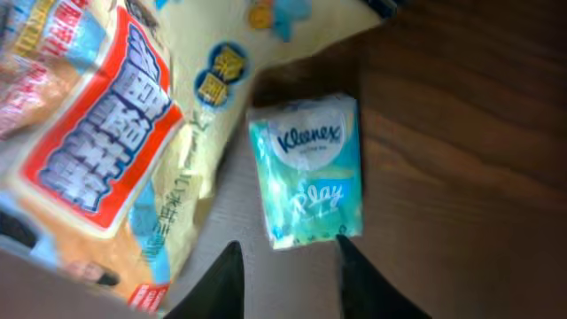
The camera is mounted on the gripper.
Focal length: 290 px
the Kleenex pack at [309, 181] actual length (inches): 2.9
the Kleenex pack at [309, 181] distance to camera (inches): 5.5
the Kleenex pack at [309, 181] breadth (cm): 5.1
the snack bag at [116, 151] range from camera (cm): 11.9
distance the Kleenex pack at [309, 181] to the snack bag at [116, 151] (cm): 8.6
